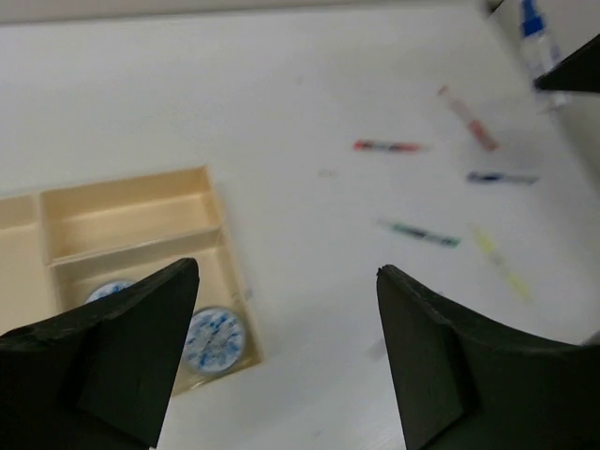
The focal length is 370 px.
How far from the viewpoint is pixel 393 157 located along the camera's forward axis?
0.59 meters

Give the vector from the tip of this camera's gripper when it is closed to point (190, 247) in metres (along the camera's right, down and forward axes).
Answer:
(-0.119, 0.005, 0.272)

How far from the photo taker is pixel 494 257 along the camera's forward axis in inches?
22.90

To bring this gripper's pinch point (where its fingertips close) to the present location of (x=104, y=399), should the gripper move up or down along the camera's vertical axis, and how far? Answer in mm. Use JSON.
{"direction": "down", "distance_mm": 21}

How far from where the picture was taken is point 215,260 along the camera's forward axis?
1.466ft

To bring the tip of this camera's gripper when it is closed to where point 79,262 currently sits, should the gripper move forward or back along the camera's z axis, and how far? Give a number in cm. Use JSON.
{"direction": "forward", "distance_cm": 19.8}

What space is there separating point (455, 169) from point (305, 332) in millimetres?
384

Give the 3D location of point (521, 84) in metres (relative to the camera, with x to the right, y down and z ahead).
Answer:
(0.466, -0.301, 0.765)

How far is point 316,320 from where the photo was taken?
1.515ft

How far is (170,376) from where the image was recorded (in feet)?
0.40

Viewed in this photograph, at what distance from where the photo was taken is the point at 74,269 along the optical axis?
36.0 centimetres

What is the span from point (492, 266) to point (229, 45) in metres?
0.54

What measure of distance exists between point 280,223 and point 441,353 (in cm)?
41.5

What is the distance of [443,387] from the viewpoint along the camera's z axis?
0.267 feet

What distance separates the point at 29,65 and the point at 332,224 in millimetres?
441

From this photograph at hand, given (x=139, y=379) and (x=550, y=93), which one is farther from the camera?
(x=550, y=93)

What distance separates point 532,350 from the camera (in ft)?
0.20

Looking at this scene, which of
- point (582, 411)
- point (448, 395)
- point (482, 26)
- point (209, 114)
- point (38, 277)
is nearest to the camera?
point (582, 411)

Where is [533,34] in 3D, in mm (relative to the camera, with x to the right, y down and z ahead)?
(262, -217, 407)

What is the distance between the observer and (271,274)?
18.29 inches

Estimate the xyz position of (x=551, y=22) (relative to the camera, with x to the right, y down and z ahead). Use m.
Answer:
(0.524, -0.429, 0.758)

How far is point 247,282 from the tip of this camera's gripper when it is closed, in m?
0.31

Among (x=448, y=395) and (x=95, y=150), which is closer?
(x=448, y=395)

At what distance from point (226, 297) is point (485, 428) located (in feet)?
1.28

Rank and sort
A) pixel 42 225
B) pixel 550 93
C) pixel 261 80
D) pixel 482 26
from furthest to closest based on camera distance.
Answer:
pixel 482 26
pixel 261 80
pixel 550 93
pixel 42 225

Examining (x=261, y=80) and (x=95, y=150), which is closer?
(x=95, y=150)

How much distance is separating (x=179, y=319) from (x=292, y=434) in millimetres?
345
